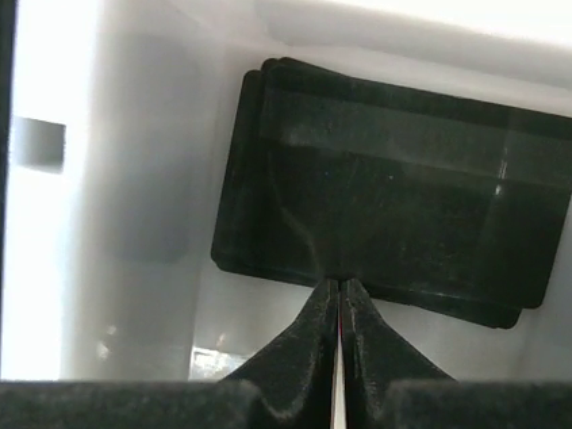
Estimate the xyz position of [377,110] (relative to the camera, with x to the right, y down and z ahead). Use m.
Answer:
(0.024, -0.027, 0.139)

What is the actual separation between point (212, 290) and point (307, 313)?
1.87 inches

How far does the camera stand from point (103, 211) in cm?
8.4

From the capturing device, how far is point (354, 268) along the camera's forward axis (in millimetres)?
148

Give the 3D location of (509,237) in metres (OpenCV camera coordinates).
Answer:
(0.062, 0.006, 0.141)

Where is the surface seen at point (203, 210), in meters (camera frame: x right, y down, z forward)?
(-0.022, -0.001, 0.144)

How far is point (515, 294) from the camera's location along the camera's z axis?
0.144 meters

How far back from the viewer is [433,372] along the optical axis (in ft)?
0.264

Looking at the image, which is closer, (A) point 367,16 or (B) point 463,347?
(A) point 367,16

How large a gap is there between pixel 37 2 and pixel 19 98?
1.2cm

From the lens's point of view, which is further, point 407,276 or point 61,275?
point 407,276

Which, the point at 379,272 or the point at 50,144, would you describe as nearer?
the point at 50,144

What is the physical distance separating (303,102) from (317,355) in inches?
2.89

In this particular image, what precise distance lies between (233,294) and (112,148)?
8.0 cm

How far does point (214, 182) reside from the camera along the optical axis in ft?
0.480

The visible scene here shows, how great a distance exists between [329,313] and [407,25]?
0.062 meters

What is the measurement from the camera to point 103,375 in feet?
0.321

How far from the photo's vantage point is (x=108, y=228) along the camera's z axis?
8.7 centimetres

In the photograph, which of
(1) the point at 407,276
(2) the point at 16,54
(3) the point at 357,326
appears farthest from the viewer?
(1) the point at 407,276

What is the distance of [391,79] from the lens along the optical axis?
0.136 metres

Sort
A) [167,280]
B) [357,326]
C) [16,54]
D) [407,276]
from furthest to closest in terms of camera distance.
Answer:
[407,276] > [167,280] > [357,326] > [16,54]

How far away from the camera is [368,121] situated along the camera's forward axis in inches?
5.51

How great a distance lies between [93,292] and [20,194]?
0.066ft
